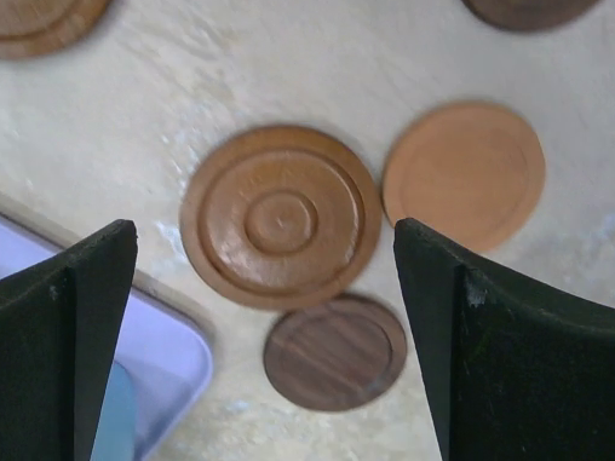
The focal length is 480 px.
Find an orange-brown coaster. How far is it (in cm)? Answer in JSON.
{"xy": [280, 215], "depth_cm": 26.2}
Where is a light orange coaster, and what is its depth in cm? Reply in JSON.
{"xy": [466, 171], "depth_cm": 25.8}
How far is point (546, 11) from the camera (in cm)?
23.0
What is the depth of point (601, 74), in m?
0.247
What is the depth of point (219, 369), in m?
0.304
